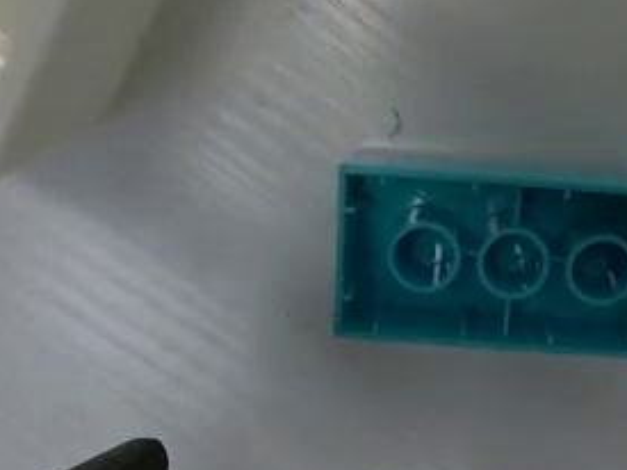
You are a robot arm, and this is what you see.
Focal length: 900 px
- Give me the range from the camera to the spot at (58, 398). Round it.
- 0.20 m
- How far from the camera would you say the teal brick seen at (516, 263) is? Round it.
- 0.16 m
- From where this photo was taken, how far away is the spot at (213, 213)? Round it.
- 0.19 m
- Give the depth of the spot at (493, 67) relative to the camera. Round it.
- 0.17 m
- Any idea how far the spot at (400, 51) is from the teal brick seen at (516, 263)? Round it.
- 0.05 m
